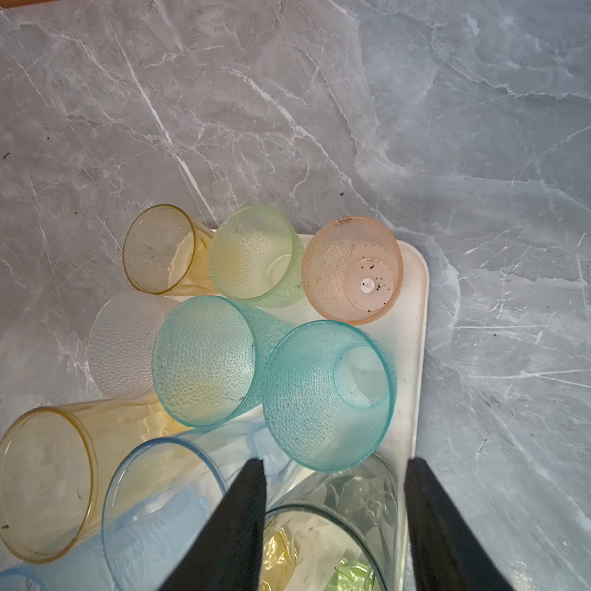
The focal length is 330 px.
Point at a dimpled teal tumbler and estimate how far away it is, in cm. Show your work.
Location: (330, 374)
Edges: (264, 381), (392, 412)
Apparent size = sqrt((392 - 264)**2 + (412 - 381)**2) = 132 px
Real size ~ 7.7 cm
Distance from the camera = focal length * real size / apparent size = 330 * 7.7 / 132 = 19.2 cm
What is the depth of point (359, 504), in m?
0.184
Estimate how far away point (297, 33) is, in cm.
37.8
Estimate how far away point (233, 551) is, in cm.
6.7
